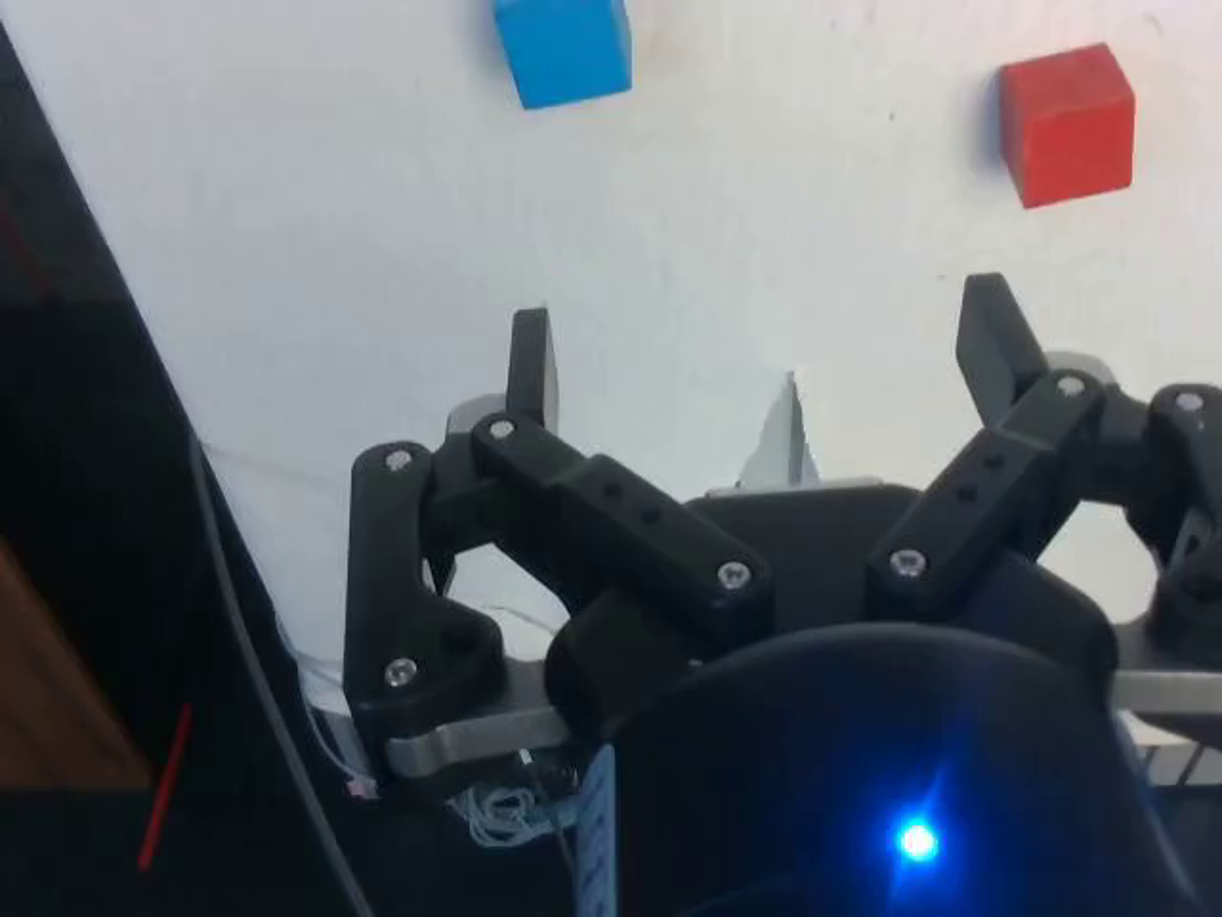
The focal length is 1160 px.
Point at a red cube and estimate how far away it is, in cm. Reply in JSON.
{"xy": [1066, 104], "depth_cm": 51.7}
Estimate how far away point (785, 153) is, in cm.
58.7
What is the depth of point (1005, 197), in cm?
60.3
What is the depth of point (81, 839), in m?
1.11
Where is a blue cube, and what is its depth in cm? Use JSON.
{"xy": [566, 46], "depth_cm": 49.7}
